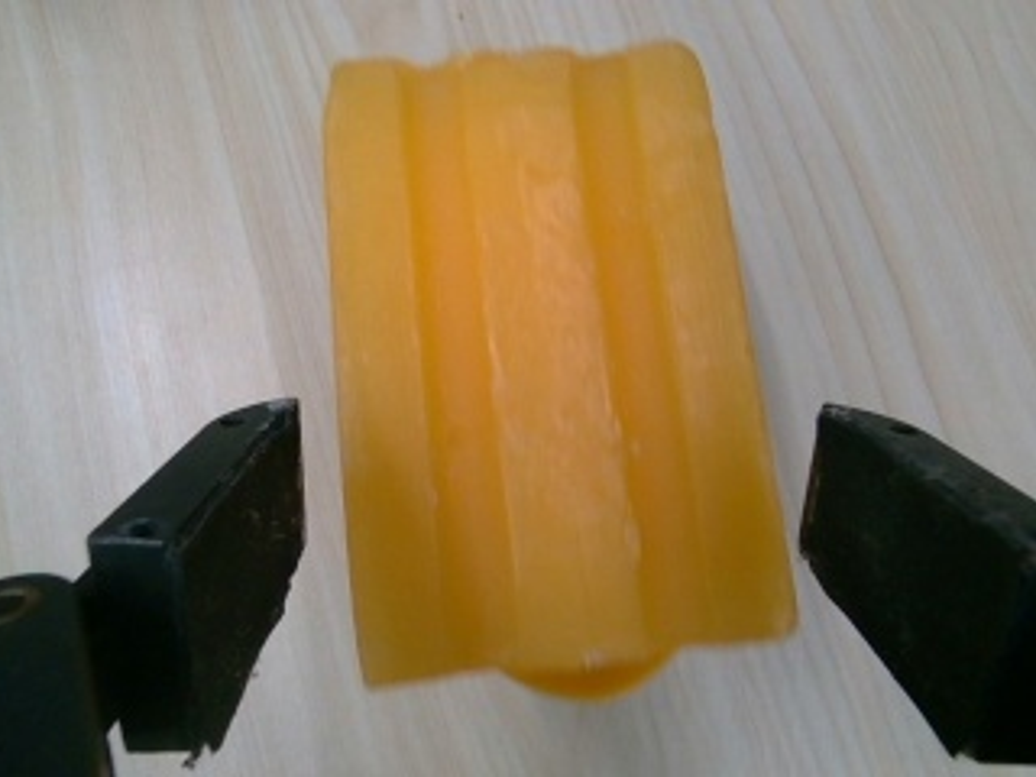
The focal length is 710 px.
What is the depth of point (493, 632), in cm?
11.0
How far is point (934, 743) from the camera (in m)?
0.190
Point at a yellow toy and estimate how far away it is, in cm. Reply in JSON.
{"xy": [551, 354], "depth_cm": 11.6}
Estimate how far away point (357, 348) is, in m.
0.118
